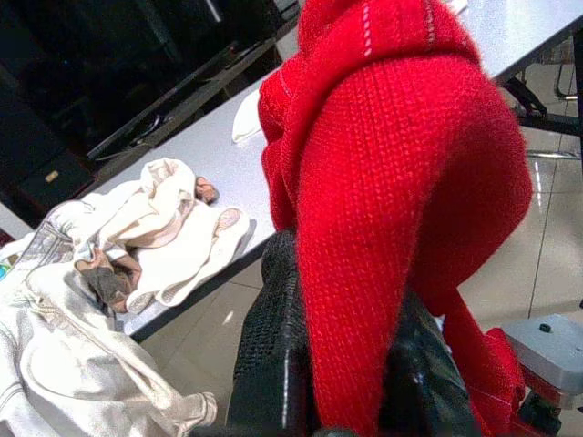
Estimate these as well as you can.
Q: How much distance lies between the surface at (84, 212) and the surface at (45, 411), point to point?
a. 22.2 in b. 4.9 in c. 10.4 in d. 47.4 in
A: c
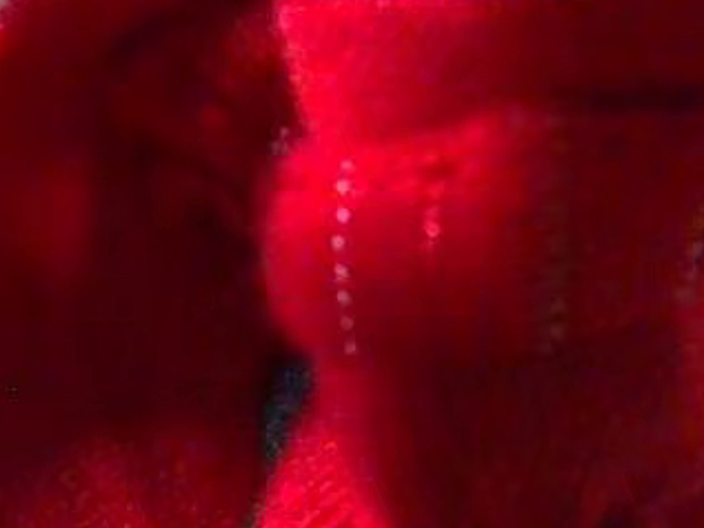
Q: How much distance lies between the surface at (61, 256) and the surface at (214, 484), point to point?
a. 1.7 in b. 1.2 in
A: b
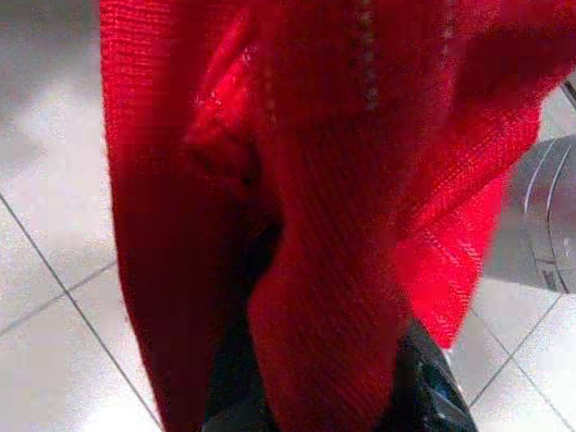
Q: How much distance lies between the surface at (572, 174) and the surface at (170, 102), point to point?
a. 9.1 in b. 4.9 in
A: a
